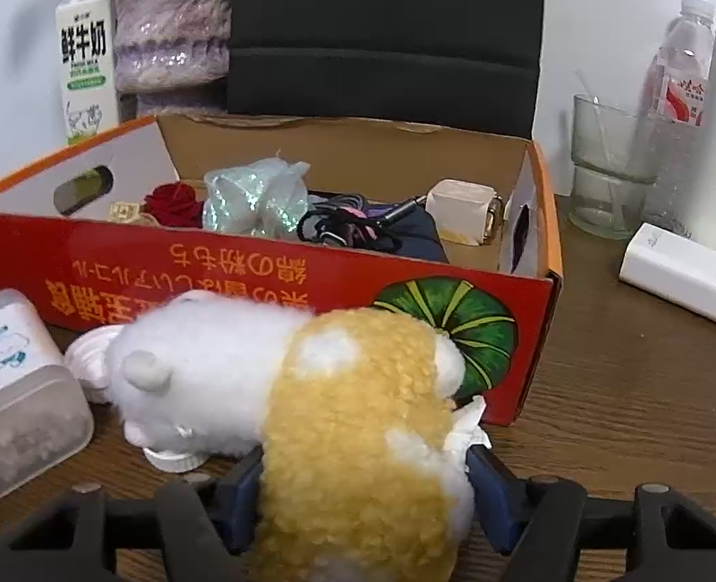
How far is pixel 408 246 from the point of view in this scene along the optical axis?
256mm

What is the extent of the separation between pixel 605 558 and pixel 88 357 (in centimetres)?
22.1

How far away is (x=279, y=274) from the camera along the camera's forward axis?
186 mm

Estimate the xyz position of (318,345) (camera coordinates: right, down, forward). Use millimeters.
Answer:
(-11, 15, 143)

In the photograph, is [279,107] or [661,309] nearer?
[661,309]

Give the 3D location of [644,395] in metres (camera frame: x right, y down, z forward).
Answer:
(0.142, 0.049, 0.217)

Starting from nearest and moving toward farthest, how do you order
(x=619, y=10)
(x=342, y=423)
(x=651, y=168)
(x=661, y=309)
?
(x=342, y=423) < (x=661, y=309) < (x=651, y=168) < (x=619, y=10)

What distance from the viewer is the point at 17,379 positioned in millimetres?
155

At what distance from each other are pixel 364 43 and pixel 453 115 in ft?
0.298

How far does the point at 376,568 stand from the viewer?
99mm

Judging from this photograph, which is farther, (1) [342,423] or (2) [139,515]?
(1) [342,423]

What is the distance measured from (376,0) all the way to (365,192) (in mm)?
159

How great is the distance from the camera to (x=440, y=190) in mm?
348

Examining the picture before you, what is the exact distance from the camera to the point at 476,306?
171 millimetres

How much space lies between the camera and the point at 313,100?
0.397m

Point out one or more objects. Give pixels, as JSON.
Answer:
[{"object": "glass", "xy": [609, 166]}]

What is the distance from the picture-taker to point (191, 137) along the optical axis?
0.423 meters

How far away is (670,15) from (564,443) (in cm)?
43.0
